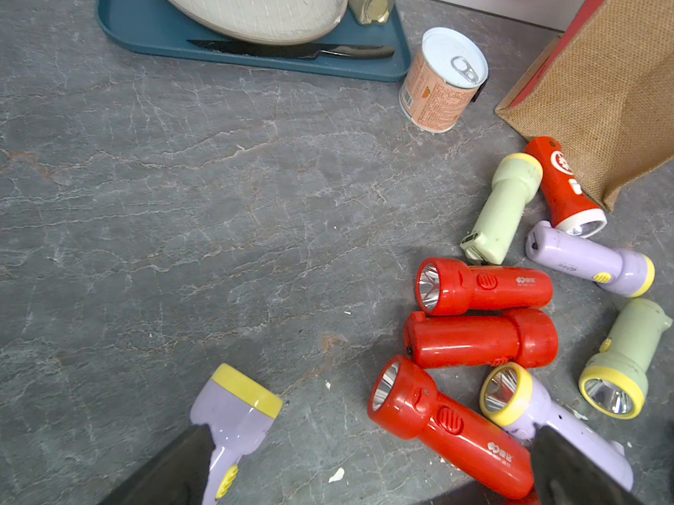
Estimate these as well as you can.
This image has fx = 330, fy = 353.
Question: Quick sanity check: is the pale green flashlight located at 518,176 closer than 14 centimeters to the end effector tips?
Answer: No

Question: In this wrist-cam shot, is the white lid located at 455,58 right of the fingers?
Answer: Yes

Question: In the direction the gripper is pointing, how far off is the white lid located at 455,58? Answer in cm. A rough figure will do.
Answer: 32 centimeters

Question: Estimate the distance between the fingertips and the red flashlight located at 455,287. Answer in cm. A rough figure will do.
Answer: 18 centimeters

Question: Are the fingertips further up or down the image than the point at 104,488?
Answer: Up

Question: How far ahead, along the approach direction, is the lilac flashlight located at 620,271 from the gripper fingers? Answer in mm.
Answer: 222 millimeters

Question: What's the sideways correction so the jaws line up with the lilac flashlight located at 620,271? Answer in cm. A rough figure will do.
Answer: 25 centimeters right

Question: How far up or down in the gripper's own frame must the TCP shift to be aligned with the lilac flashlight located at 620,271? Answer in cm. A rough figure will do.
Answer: 8 centimeters down

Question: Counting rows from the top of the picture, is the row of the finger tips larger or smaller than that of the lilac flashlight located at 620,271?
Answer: Larger

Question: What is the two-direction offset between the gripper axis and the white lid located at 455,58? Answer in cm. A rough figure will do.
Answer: 9 centimeters right, then 10 centimeters up

